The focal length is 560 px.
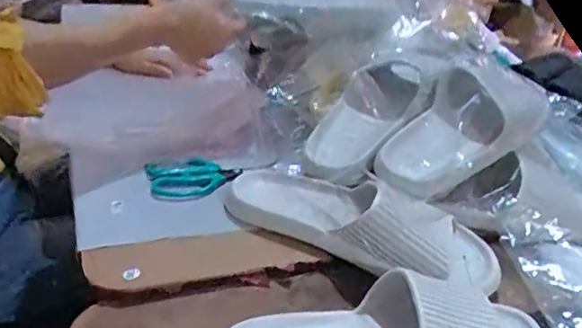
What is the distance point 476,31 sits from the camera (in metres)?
1.209

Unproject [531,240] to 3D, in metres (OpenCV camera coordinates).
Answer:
(0.254, 0.081, 0.588)

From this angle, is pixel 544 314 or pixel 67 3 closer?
pixel 544 314

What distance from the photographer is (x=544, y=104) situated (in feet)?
2.293

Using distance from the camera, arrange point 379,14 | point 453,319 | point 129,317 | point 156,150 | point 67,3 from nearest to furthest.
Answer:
point 453,319
point 129,317
point 156,150
point 379,14
point 67,3

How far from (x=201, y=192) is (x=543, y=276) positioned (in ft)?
1.239

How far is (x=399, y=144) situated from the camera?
2.101 feet

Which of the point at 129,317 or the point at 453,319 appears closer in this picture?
the point at 453,319

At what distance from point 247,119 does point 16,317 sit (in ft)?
1.360

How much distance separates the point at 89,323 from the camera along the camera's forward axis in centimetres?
47.3

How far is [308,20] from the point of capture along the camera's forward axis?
2.475 feet

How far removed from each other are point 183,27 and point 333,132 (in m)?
0.253

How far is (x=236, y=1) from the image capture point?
751mm

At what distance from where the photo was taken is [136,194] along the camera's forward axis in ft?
2.103

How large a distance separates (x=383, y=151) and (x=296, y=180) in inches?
4.08

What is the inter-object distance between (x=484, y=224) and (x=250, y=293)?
0.890 feet

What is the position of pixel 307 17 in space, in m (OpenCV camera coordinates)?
(0.022, -0.198, 0.749)

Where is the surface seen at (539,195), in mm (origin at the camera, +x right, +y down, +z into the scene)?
(278, 35, 625)

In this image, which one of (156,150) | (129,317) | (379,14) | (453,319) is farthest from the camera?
(379,14)

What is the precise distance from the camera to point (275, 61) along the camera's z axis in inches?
34.34

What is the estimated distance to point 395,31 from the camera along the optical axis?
890mm

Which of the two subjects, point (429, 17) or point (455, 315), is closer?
point (455, 315)

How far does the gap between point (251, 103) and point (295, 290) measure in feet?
0.906
